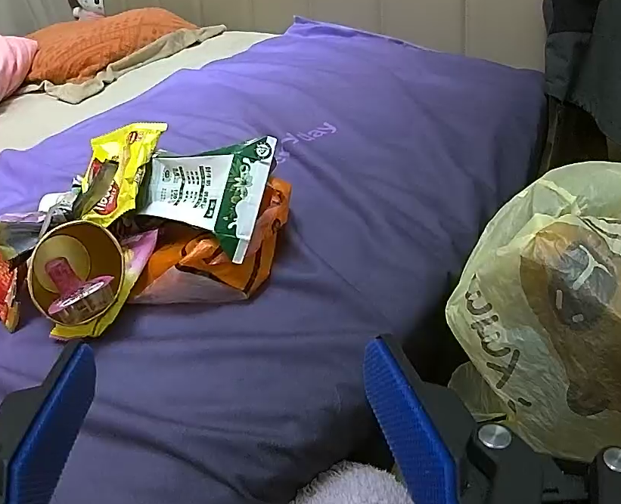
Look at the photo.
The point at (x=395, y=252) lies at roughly 37 centimetres from the camera.
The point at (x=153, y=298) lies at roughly 33 centimetres from the camera.
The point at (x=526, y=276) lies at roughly 27 centimetres from the camera.
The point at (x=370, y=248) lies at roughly 37 centimetres from the camera.
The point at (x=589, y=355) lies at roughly 23 centimetres from the camera.
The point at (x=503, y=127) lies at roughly 53 centimetres from the camera.
